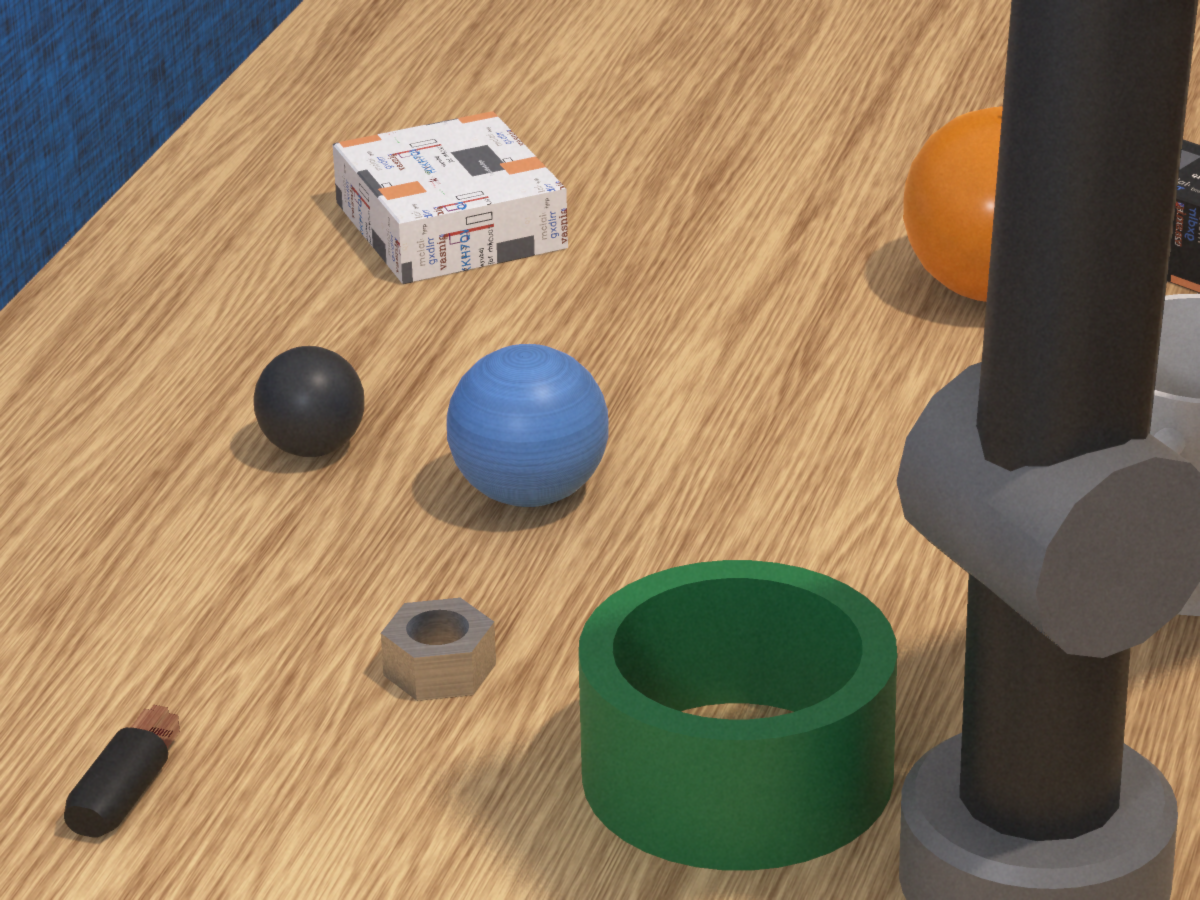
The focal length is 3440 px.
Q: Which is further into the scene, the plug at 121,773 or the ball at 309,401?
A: ball
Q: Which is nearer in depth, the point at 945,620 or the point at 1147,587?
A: point at 1147,587
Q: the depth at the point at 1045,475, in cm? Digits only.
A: 91.6
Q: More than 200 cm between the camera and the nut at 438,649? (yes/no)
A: No
